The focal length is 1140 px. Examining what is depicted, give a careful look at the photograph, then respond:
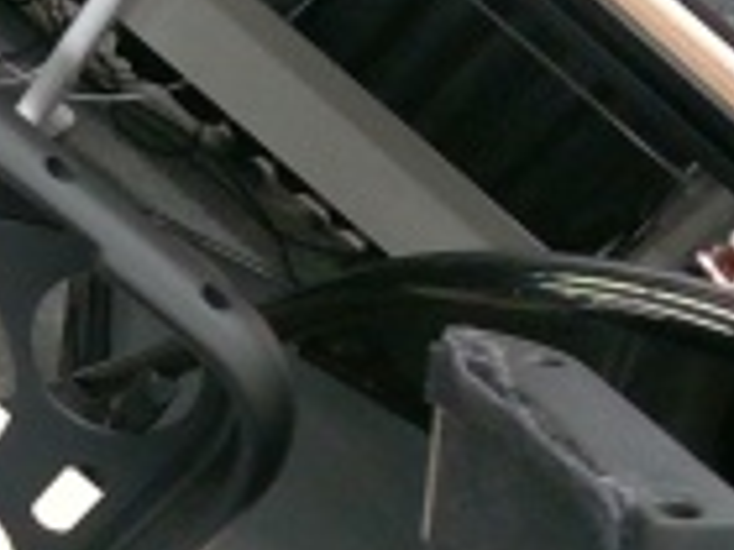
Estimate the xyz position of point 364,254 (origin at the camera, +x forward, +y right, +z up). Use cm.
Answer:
(199.1, -1.5, 3.4)

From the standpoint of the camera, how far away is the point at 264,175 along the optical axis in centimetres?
195.8

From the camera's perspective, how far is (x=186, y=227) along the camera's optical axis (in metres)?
1.767

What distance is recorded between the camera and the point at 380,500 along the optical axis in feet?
2.622

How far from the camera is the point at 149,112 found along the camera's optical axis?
1857mm

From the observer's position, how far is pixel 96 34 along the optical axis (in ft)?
4.945

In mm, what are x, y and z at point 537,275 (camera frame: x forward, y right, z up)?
(461, 61, -1)

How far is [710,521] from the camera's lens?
76 millimetres

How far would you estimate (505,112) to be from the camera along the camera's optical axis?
5.974 ft

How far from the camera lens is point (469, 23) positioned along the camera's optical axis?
175.9cm

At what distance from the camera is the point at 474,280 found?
18.31 inches

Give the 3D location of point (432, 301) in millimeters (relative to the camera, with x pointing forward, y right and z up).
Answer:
(477, 23, -11)
